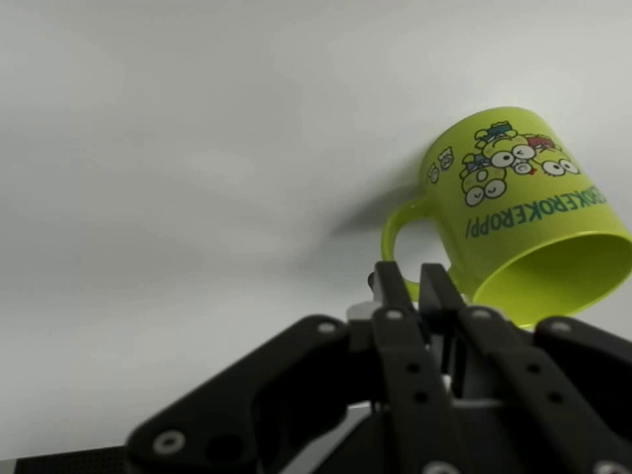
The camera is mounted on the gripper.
### the camera and the surface at column 486, row 296 more than 590 millimeters apart? Format: JSON
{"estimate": false}

### the camera and the surface at column 145, row 368 more than 660 millimeters apart? Format: JSON
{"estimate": false}

### the camera and the surface at column 432, row 81 more than 100 millimeters apart? Format: JSON
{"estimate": true}

